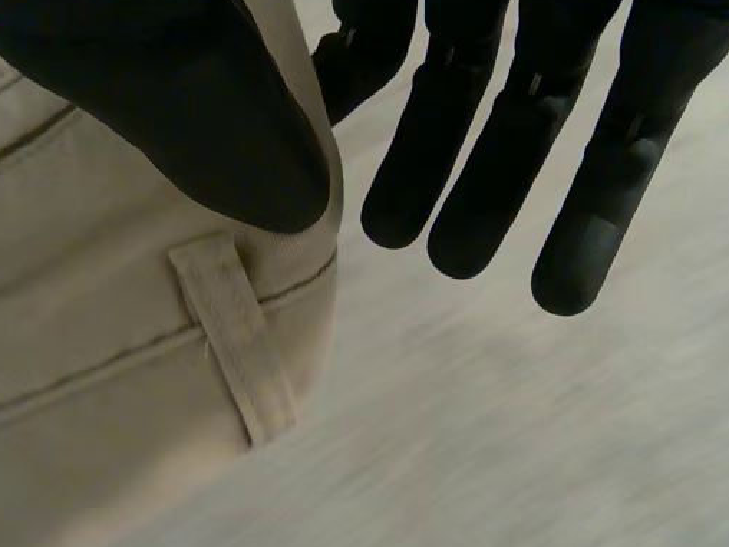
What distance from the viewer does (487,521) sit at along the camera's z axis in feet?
1.557

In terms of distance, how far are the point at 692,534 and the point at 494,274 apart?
287mm

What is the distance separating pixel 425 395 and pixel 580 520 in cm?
17.5

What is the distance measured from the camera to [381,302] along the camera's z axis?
459mm

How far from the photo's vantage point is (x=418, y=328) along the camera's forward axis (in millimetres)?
460

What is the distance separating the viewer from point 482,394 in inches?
18.27

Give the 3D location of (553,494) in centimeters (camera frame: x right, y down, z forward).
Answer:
(16.2, 18.9, 46.9)

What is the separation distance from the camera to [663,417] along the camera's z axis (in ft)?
1.500

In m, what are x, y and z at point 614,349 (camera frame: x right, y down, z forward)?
(0.207, 0.063, 0.454)

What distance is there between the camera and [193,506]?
1.625 feet

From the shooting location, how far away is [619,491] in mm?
465

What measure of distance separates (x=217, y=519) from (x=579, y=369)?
13.29 inches

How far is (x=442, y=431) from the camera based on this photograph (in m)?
0.469

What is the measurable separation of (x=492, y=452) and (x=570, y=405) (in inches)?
3.00

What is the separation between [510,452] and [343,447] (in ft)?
0.463

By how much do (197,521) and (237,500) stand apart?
42 millimetres

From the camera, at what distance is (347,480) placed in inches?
18.82

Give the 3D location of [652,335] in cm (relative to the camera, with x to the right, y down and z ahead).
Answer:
(23.7, 5.1, 45.2)
